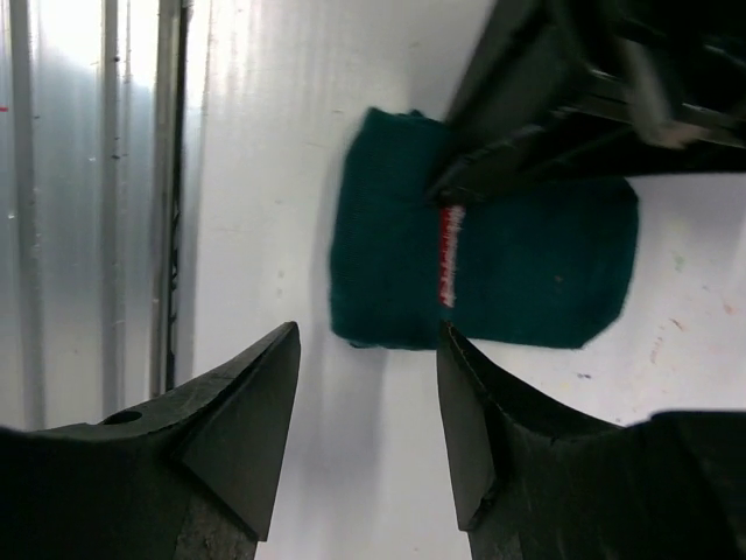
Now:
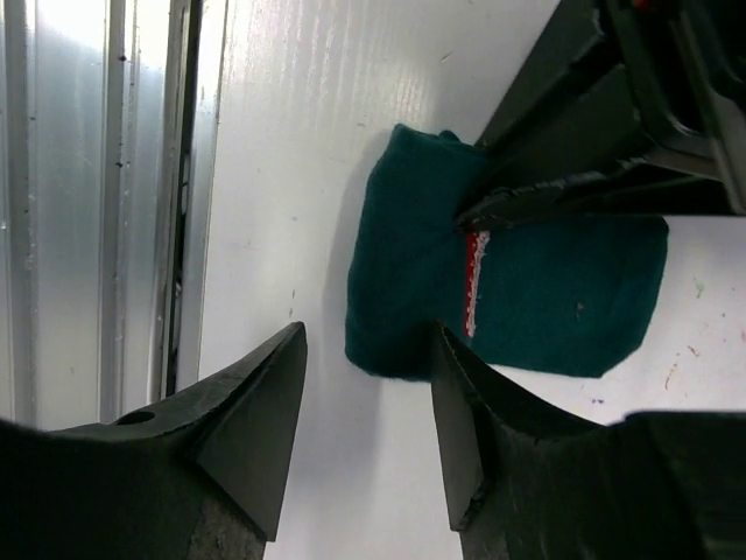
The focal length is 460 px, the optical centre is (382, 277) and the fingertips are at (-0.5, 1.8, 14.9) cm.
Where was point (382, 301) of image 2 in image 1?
[360, 273]
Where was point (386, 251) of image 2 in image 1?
[361, 225]
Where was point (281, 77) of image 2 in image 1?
[262, 70]
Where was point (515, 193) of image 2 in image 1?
[473, 158]
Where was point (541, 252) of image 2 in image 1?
[514, 226]
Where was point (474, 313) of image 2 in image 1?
[452, 284]
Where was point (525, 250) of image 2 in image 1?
[498, 224]
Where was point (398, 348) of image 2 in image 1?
[378, 316]
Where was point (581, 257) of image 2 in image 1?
[553, 229]
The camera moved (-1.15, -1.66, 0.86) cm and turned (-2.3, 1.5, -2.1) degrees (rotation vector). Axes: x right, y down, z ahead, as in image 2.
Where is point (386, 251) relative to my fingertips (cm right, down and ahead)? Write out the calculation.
Match in image 1: (361, 225)
Lens distortion: small
With the camera's turn undone = (361, 225) rotated by (2.3, -1.5, 2.1) degrees = (351, 205)
Shift in y = 205 - 251 = -46 px
Pixels from centre = 205 - 277 = -72 px
Depth = (focal length * move down - pixels from centre * move ahead) / shift = (460 * (-1.66) - (-72) * 0.86) / (-46) = (-763.6 - (-61.92)) / (-46) = -701.68 / (-46) = 15.3 cm
Right of the camera = (x - centre x) * depth / focal length = (386 - 382) * 15.3 / 460 = 0.1 cm
Down from the camera = (y - centre y) * depth / focal length = (251 - 277) * 15.3 / 460 = -0.9 cm
From the fingertips = (right, down, depth) - fingertips = (0.1, -0.9, 15.3) - (-0.5, 1.8, 14.9) = (0.6, -2.7, 0.4) cm
Would closing now pinch that exact spot? no
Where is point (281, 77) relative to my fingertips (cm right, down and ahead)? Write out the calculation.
Match in image 1: (262, 70)
Lens distortion: small
With the camera's turn undone = (262, 70) rotated by (2.3, -1.5, 2.1) degrees = (255, 41)
Shift in y = 41 - 77 = -36 px
Pixels from centre = 41 - 277 = -236 px
Depth = (focal length * move down - pixels from centre * move ahead) / shift = (460 * (-1.66) - (-236) * 0.86) / (-36) = (-763.6 - (-202.96)) / (-36) = -560.64 / (-36) = 15.6 cm
Right of the camera = (x - centre x) * depth / focal length = (281 - 382) * 15.6 / 460 = -3.4 cm
Down from the camera = (y - centre y) * depth / focal length = (77 - 277) * 15.6 / 460 = -6.8 cm
From the fingertips = (right, down, depth) - fingertips = (-3.4, -6.8, 15.6) - (-0.5, 1.8, 14.9) = (-2.9, -8.6, 0.7) cm
Would closing now pinch that exact spot? no
